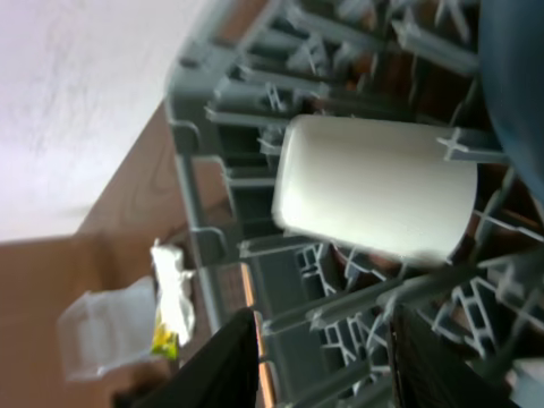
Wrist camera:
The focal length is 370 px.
Looking at the image, how far left or right of the fingertips is the white cup? I need it in cm.
Answer: Right by 2.4 cm.
Looking at this photo, what's the depth of the white cup? I need it in cm.
Answer: Around 16.2 cm.
How much higher or lower than the tool line is the white cup, as seen by the wrist camera? I need it in cm.
Answer: Up by 0.7 cm.
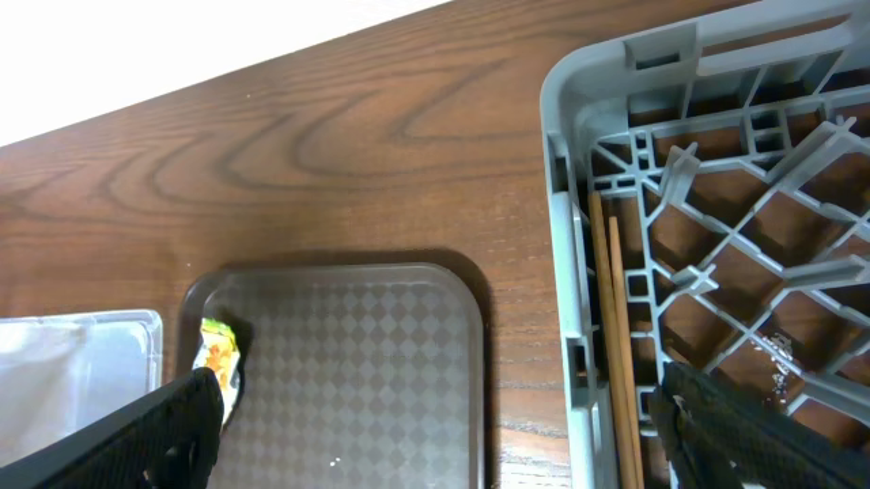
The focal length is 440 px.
Looking at the image, how far left or right of the fingertips is the wooden stick at pixel (596, 219)? I need it in cm.
Answer: Right by 10.1 cm.
Looking at this photo, what's the depth of the wooden stick at pixel (596, 219)? I need it in cm.
Answer: Around 27.2 cm.
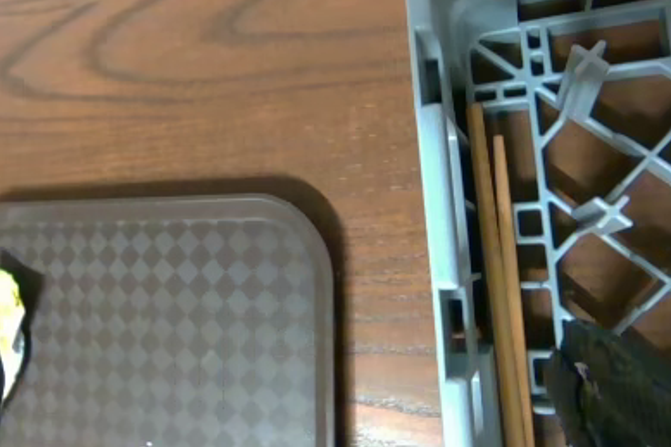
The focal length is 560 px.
Looking at the image, how far left or right of the fingertips is the wooden stick at pixel (507, 242)? I need it in cm.
Answer: Right by 11.1 cm.
Looking at this photo, what's the depth of the wooden stick at pixel (507, 242)? I need it in cm.
Answer: Around 26.0 cm.
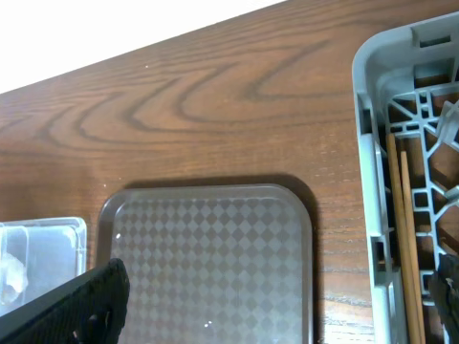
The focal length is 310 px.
Looking at the image, how far left or right of the fingertips is the wooden stick at pixel (391, 149)? I need it in cm.
Answer: Right by 10.1 cm.
Looking at this photo, what's the depth of the wooden stick at pixel (391, 149)? I need it in cm.
Answer: Around 27.2 cm.
